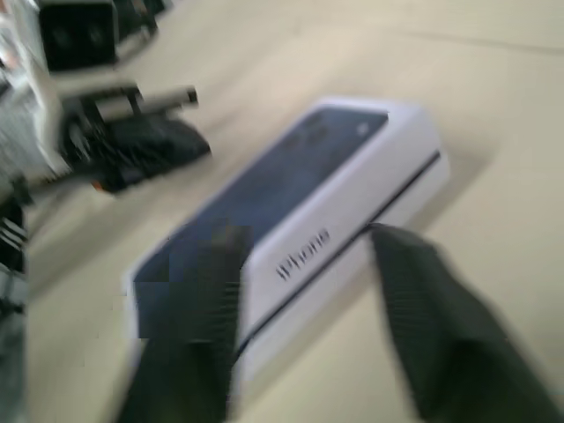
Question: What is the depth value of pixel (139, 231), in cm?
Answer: About 27.8 cm

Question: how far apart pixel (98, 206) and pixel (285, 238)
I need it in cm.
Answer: About 26.8 cm

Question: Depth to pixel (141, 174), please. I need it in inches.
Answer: About 8.6 in

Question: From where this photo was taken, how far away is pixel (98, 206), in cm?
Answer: About 34.0 cm

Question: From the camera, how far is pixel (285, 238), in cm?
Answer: About 14.2 cm

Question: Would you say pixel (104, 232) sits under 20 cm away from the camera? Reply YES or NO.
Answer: NO

